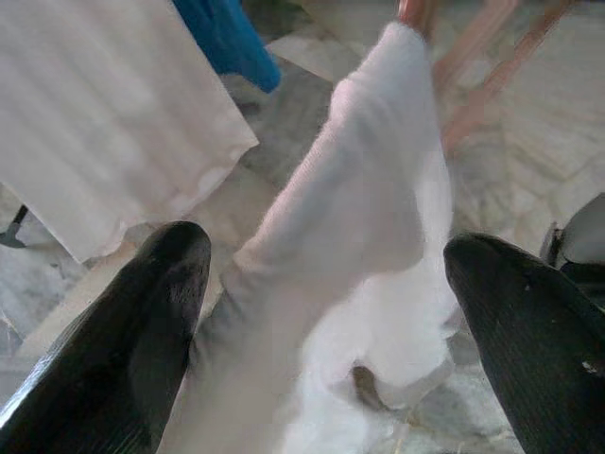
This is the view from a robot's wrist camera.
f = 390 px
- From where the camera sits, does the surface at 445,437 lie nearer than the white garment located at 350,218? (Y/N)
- N
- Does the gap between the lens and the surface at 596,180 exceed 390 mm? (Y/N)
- Y
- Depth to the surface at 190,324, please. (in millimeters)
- 88 mm
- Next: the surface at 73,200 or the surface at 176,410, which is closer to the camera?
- The surface at 176,410
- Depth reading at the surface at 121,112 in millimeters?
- 646 mm
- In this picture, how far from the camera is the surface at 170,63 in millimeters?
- 650 mm
